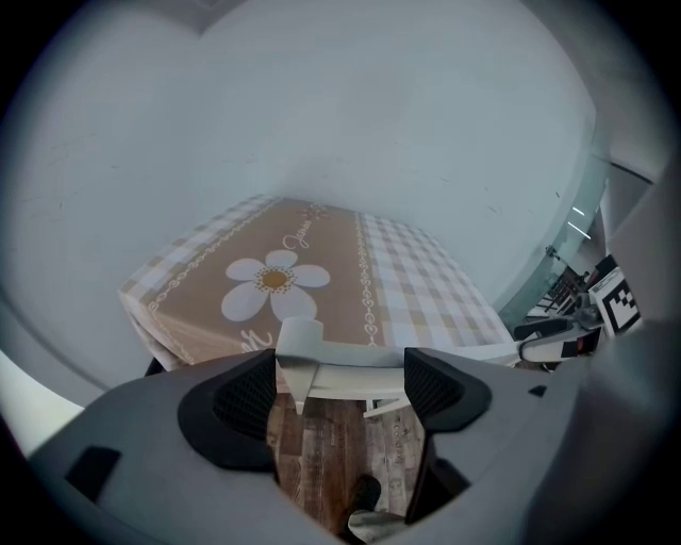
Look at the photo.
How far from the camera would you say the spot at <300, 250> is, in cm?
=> 31.5 centimetres
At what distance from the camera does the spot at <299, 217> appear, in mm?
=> 454 millimetres
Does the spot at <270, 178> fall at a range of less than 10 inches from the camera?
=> No
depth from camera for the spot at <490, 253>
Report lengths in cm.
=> 85.8 centimetres
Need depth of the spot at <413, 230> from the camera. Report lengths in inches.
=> 24.8 inches
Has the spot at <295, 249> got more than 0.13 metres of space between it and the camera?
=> Yes
